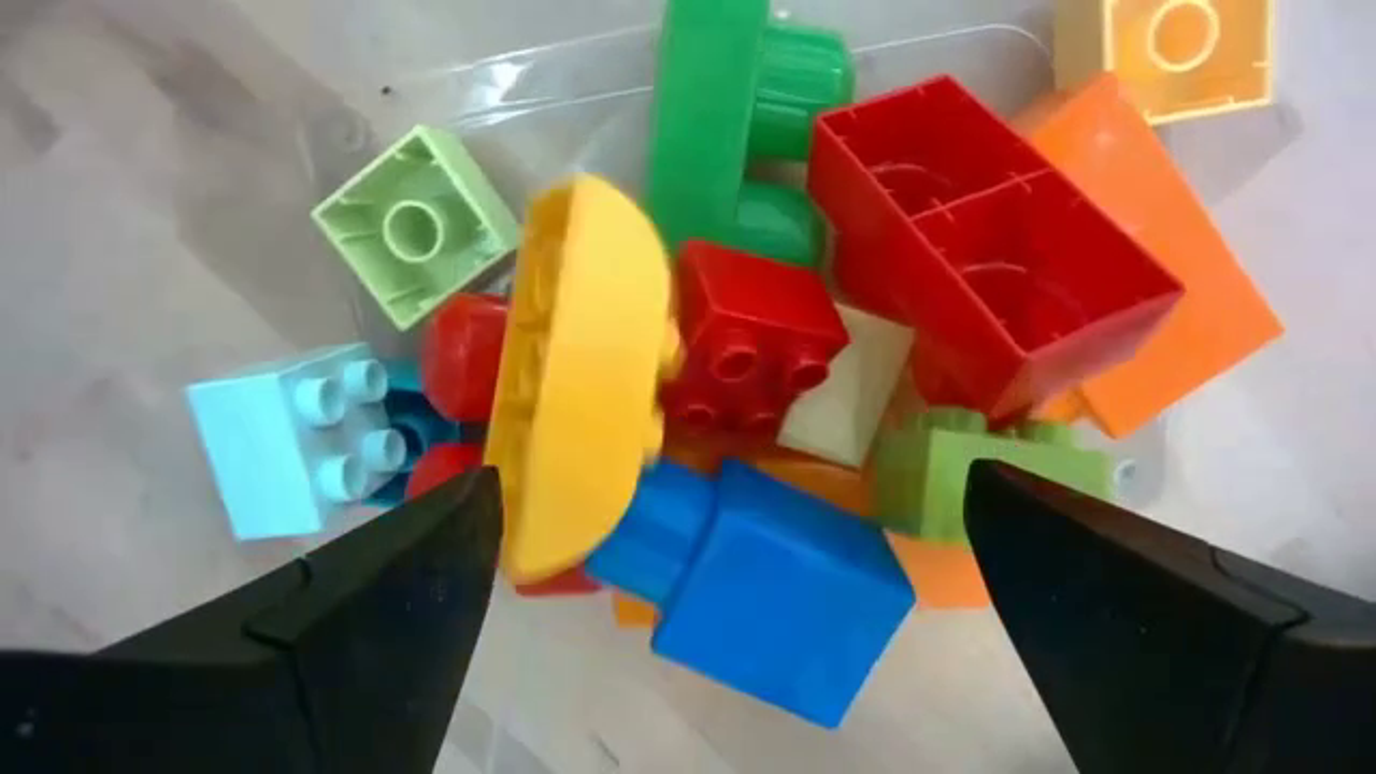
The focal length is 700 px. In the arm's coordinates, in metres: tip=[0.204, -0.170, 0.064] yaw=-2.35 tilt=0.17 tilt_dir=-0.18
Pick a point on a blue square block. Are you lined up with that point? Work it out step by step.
Blue square block: pixel (790, 603)
Spot straight below the gripper: (750, 458)
Error right in the picture ≈ 0.007 m
Error up in the picture ≈ -0.021 m
Picture right, in the arm's axes = (cos(yaw), sin(yaw)) = (cos(-2.35), sin(-2.35)) = (-0.703, -0.711)
Picture up, in the arm's axes = (-sin(yaw), cos(yaw)) = (0.711, -0.703)
Move = error right × picture right + error up × picture up = 0.007 × (-0.703, -0.711) + (-0.021) × (0.711, -0.703) = (-0.020, 0.010) m
Goal = tip + move = (0.204, -0.170) + (-0.020, 0.010) = (0.184, -0.160) m
Length of the move = √((-0.020)² + 0.010²) = 0.022 m
Lined up (within 0.02 m)? 0.022 ≥ 0.02, so no
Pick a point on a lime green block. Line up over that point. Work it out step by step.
Lime green block: pixel (418, 224)
Spot straight below the gripper: (750, 458)
Error right in the picture ≈ -0.075 m
Error up in the picture ≈ 0.043 m
Picture right, in the arm's axes = (cos(yaw), sin(yaw)) = (cos(-2.35), sin(-2.35)) = (-0.703, -0.711)
Picture up, in the arm's axes = (-sin(yaw), cos(yaw)) = (0.711, -0.703)
Move = error right × picture right + error up × picture up = -0.075 × (-0.703, -0.711) + 0.043 × (0.711, -0.703) = (0.083, 0.023) m
Goal = tip + move = (0.204, -0.170) + (0.083, 0.023) = (0.287, -0.147) m
Length of the move = √(0.083² + 0.023²) = 0.086 m
Lined up before the move (within 0.02 m)? 0.086 ≥ 0.02, so no
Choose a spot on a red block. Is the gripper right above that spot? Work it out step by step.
Red block: pixel (981, 256)
Spot straight below the gripper: (750, 458)
Error right in the picture ≈ 0.039 m
Error up in the picture ≈ 0.037 m
Picture right, in the arm's axes = (cos(yaw), sin(yaw)) = (cos(-2.35), sin(-2.35)) = (-0.703, -0.711)
Picture up, in the arm's axes = (-sin(yaw), cos(yaw)) = (0.711, -0.703)
Move = error right × picture right + error up × picture up = 0.039 × (-0.703, -0.711) + 0.037 × (0.711, -0.703) = (-0.001, -0.054) m
Goal = tip + move = (0.204, -0.170) + (-0.001, -0.054) = (0.203, -0.224) m
Length of the move = √((-0.001)² + (-0.054)²) = 0.054 m
Lined up (within 0.02 m)? 0.054 ≥ 0.02, so no
